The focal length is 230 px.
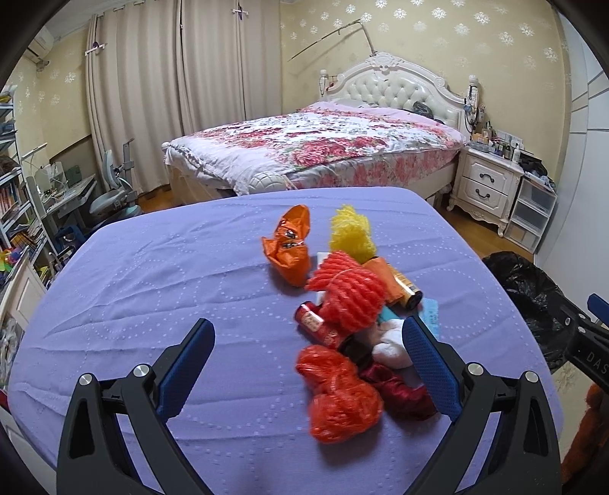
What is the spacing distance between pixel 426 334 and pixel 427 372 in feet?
0.058

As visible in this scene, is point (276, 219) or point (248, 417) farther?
point (276, 219)

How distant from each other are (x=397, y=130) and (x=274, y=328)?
136.1 centimetres

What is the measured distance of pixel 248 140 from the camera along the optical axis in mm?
866

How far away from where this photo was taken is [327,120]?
147.0 centimetres

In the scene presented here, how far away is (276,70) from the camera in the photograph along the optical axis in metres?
2.404

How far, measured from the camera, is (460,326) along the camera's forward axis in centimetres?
18.9

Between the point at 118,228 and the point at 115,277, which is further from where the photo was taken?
the point at 118,228

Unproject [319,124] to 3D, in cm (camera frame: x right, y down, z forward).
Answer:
(7.1, -83.2, 131.2)

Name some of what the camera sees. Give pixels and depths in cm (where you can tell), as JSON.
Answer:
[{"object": "orange wrapper", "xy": [288, 246], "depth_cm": 25.0}, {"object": "crumpled red bag", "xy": [337, 396], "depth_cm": 11.9}, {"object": "dark red wrapper", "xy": [400, 392], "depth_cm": 13.3}, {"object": "purple-covered table", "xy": [152, 274], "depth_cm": 27.1}, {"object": "yellow foam net", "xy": [352, 233]}, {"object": "brown tube", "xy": [405, 288], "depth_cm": 20.9}]

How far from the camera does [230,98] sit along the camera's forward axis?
2.260 meters

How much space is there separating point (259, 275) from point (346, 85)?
2.774 m

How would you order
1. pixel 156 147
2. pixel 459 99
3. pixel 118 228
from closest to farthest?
1. pixel 118 228
2. pixel 459 99
3. pixel 156 147

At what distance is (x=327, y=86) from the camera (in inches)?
92.98

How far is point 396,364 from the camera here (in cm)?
15.0

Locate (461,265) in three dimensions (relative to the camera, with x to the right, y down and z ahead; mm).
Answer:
(199, 13, 254)

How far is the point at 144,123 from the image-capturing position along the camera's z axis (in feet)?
5.808

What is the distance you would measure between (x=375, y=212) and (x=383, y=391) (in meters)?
0.288
